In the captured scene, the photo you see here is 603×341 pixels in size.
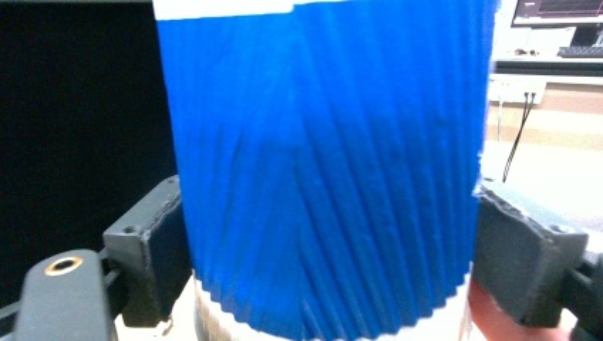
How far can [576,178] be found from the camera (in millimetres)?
1236

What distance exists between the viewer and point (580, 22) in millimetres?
1302

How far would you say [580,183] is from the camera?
1236 mm

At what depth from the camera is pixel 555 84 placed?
1156 mm

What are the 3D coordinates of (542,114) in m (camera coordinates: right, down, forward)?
(0.954, -0.220, 1.208)

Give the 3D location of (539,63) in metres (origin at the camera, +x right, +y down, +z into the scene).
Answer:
(0.658, -0.295, 0.844)

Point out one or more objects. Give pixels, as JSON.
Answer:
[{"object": "ribbed blue cup", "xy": [323, 171]}]

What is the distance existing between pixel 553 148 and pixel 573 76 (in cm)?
53.0

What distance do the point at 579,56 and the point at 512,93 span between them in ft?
0.872

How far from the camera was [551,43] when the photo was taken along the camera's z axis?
1.366 meters

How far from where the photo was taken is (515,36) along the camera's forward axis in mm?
1409

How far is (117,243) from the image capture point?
0.064 m

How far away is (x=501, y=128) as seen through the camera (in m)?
1.286

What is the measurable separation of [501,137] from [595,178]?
367 mm
